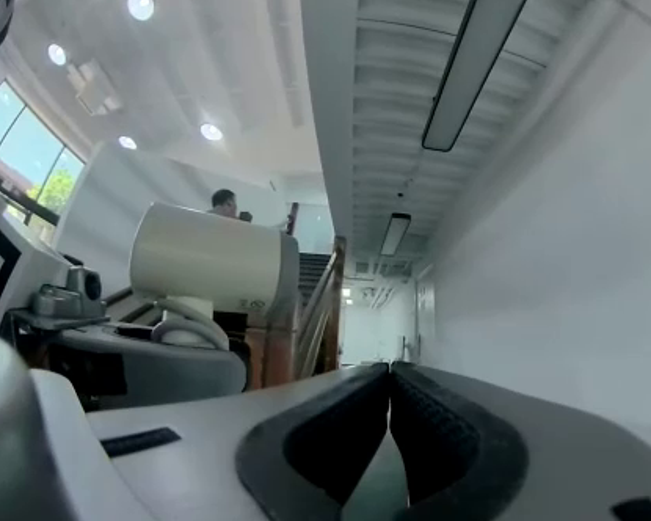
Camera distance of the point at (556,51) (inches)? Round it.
25 inches.
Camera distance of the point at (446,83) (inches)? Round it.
34 inches.
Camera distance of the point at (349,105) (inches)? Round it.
55 inches.
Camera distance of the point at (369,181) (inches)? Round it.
94 inches.
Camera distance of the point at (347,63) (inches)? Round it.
44 inches.
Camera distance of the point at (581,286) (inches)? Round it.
26 inches.
